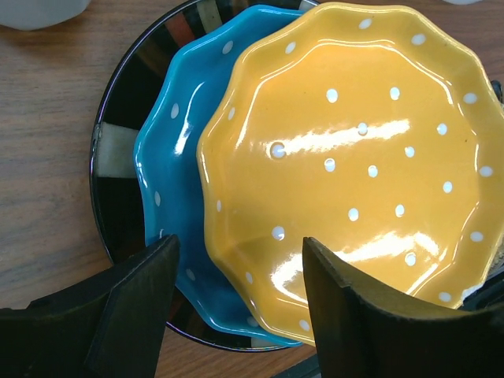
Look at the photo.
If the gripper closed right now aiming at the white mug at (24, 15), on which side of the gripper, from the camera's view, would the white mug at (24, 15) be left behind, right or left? left
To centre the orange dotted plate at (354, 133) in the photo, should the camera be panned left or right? right
